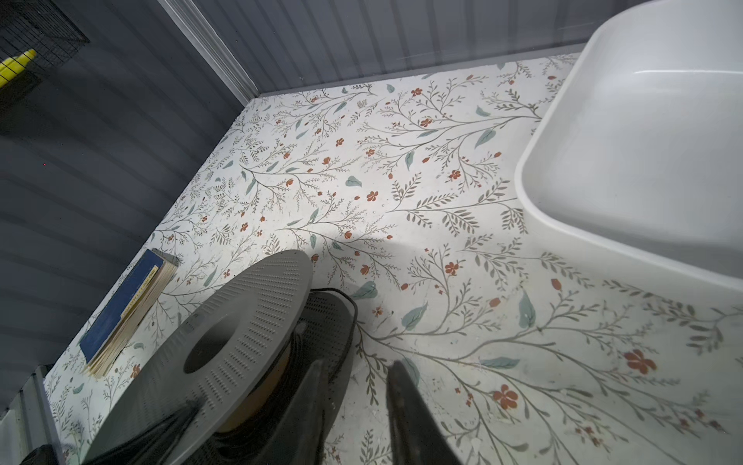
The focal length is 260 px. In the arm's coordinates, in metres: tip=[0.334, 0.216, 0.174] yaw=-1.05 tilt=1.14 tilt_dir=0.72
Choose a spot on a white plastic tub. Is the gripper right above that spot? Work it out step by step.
White plastic tub: pixel (630, 167)
Spot straight below the gripper: (434, 406)
Offset right in the image ≈ 0.208 m
Offset up in the image ≈ 0.163 m
Image right, in the arm's axes = (cos(yaw), sin(yaw)) = (cos(-1.05), sin(-1.05)) = (0.498, -0.867)
Image up, in the arm's axes = (-sin(yaw), cos(yaw)) = (0.867, 0.498)
Move = offset right × image right + offset up × image up = 0.208 × (0.498, -0.867) + 0.163 × (0.867, 0.498) = (0.245, -0.099) m
Target = tip + move = (0.334, 0.216) + (0.245, -0.099) = (0.579, 0.117) m
Distance to move = √(0.245² + (-0.099)²) = 0.264 m
Lined up (within 0.02 m)? 0.264 ≥ 0.02, so no
